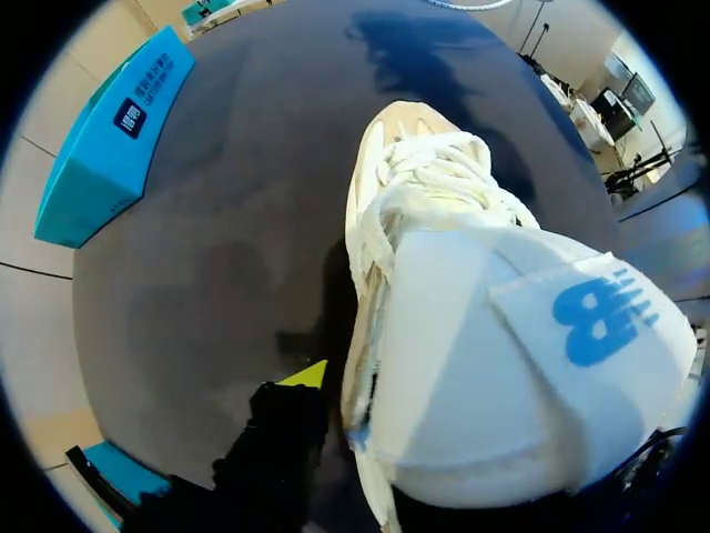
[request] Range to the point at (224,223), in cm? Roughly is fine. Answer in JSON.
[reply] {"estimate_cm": 19}
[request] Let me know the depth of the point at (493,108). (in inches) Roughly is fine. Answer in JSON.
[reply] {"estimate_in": 7}
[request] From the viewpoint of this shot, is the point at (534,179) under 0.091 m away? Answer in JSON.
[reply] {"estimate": false}
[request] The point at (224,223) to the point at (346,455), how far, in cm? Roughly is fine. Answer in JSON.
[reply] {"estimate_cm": 23}
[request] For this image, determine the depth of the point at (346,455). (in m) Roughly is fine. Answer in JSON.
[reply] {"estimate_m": 0.15}
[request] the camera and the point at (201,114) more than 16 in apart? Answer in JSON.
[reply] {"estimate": false}
